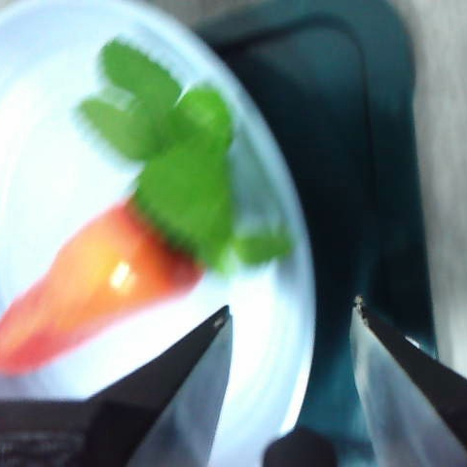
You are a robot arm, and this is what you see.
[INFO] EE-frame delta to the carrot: 5.4 cm left, then 1.4 cm up, then 1.5 cm forward
